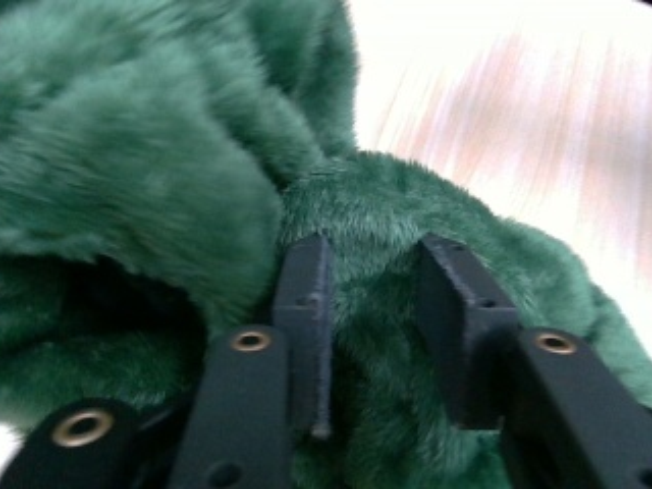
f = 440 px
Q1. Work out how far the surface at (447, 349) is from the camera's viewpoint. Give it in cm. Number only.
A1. 8.1

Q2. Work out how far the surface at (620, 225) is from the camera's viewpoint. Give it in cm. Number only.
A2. 18.7

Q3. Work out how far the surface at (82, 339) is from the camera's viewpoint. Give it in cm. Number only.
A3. 9.1

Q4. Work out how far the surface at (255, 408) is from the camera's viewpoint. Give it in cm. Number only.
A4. 5.6

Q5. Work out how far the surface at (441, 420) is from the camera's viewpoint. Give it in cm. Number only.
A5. 8.6

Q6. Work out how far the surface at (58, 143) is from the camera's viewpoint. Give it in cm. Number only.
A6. 7.7

